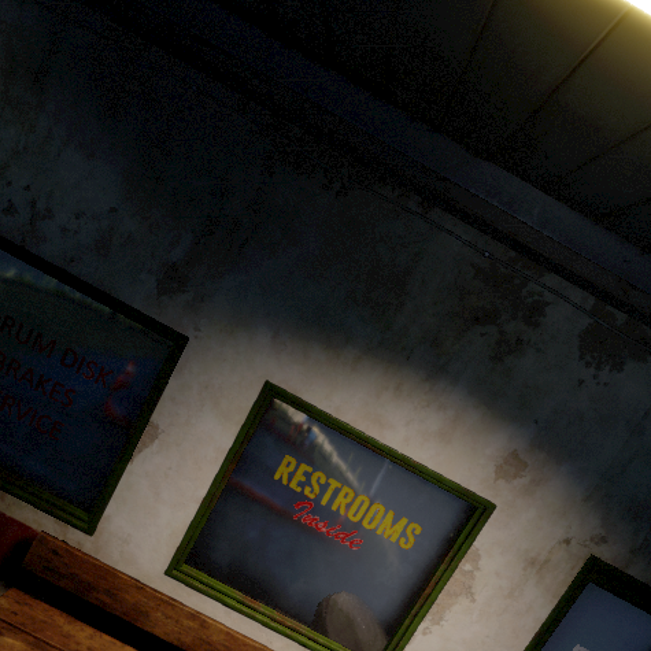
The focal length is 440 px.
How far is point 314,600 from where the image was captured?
118 inches

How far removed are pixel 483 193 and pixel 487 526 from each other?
2126 mm

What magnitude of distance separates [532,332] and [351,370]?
117cm

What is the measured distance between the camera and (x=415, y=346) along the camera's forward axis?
9.08 feet

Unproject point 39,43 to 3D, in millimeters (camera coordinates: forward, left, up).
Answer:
(2861, 1695, 1668)

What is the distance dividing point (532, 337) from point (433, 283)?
71cm

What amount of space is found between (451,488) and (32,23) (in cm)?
384

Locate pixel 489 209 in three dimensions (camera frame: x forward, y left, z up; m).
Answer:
(2.44, -0.91, 0.64)

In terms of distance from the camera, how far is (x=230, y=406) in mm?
2908

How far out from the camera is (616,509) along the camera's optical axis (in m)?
2.71

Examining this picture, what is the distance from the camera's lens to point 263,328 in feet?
9.36

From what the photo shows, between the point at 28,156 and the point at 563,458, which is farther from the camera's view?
the point at 28,156

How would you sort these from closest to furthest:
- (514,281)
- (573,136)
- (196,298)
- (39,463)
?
(573,136) < (514,281) < (196,298) < (39,463)

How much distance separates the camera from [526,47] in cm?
150

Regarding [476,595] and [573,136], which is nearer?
[573,136]

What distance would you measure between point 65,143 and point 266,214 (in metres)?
1.31

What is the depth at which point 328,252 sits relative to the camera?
278cm

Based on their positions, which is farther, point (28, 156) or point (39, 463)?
point (39, 463)

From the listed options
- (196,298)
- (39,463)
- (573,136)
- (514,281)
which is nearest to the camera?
(573,136)

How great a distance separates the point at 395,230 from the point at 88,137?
1.96m

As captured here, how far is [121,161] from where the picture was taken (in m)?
2.86

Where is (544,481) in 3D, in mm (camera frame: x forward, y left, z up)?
(2746, -1451, -1032)

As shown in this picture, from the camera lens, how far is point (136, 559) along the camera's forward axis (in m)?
3.05
